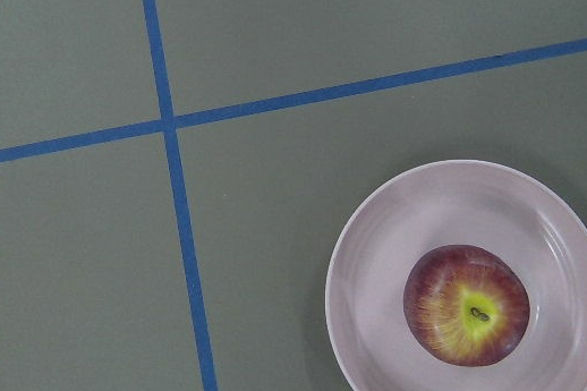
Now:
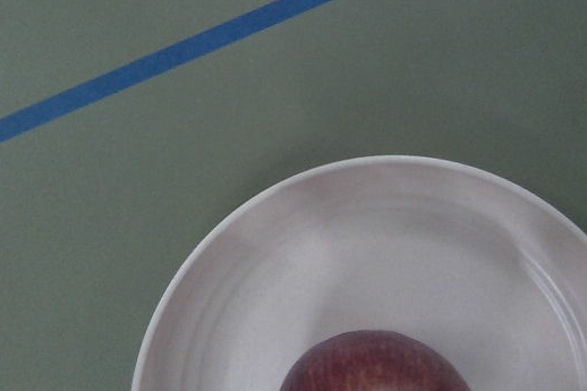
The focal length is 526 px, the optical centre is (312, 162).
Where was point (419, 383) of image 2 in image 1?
[493, 264]
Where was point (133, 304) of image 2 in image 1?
[323, 216]
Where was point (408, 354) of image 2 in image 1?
[487, 253]
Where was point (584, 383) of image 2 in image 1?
[565, 305]
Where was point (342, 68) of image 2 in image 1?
[461, 112]
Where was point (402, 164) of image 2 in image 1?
[491, 168]
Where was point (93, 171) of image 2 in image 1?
[313, 140]
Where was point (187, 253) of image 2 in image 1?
[358, 195]
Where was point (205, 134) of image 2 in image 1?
[379, 132]
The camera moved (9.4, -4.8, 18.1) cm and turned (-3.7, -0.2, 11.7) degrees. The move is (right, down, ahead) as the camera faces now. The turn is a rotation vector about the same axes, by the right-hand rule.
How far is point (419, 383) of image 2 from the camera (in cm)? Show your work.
Match in image 1: (493, 264)
Lens distortion: small
Without the rotation = (493, 264) rotated by (3.7, 0.2, -11.7) degrees = (507, 191)
Shift in y = 191 − 383 = -192 px
Pixels from centre = 191 − 162 = 29 px
Depth = (focal length × move down − pixels from centre × move ahead) ÷ shift = (526 × (-4.8) − 29 × 18.1) ÷ (-192) = (-2524.8 − 524.9) ÷ (-192) = -3049.7 ÷ (-192) = 15.9 cm
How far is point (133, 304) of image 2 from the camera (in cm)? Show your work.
Match in image 1: (323, 216)
Lens distortion: small
Without the rotation = (323, 216) rotated by (3.7, 0.2, -11.7) degrees = (332, 179)
Shift in x = 332 − 133 = 199 px
Pixels from centre = 332 − 312 = 20 px
Depth = (focal length × move right − pixels from centre × move ahead) ÷ shift = (526 × 9.4 − 20 × 18.1) ÷ 199 = (4944.4 − 362) ÷ 199 = 4582.4 ÷ 199 = 23.0 cm
